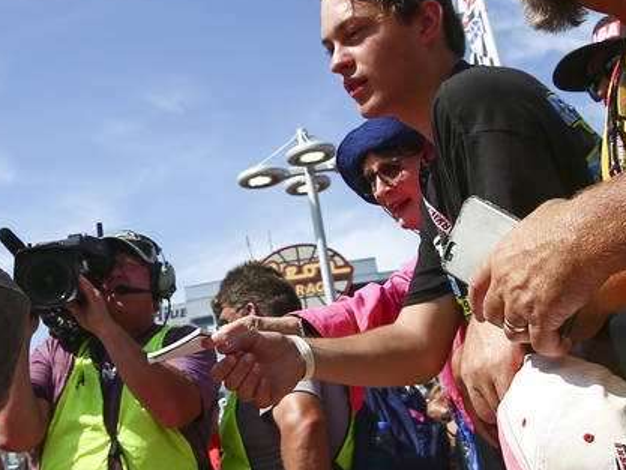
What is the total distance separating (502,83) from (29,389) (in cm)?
195

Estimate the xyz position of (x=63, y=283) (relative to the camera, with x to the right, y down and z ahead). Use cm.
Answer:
(-67, 13, 270)

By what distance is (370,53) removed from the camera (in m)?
2.64

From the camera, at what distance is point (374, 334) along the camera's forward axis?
7.93ft

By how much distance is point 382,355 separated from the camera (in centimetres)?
237

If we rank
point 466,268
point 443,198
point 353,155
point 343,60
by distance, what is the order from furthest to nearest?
point 353,155 → point 343,60 → point 443,198 → point 466,268

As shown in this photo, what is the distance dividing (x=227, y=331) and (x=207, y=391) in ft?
3.12

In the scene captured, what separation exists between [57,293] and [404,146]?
1145mm

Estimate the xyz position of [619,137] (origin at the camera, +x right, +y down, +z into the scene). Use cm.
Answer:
(49, -15, 168)

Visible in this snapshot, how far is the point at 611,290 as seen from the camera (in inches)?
60.1

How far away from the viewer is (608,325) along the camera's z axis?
4.65 ft

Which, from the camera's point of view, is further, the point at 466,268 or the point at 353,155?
the point at 353,155

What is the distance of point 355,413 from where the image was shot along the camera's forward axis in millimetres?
3320

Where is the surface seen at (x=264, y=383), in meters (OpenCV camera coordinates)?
(-0.11, 0.34, 2.31)

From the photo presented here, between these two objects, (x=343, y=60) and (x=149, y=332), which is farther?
(x=149, y=332)

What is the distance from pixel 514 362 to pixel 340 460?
5.66 ft

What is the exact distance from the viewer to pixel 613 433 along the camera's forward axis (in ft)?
3.57

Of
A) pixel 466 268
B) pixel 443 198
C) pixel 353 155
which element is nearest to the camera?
pixel 466 268

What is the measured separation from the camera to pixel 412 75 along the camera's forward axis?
2650 mm

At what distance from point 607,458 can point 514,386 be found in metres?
0.22

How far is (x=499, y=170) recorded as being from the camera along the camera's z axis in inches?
63.4

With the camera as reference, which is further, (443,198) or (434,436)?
(434,436)

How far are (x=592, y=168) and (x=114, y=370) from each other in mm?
1805
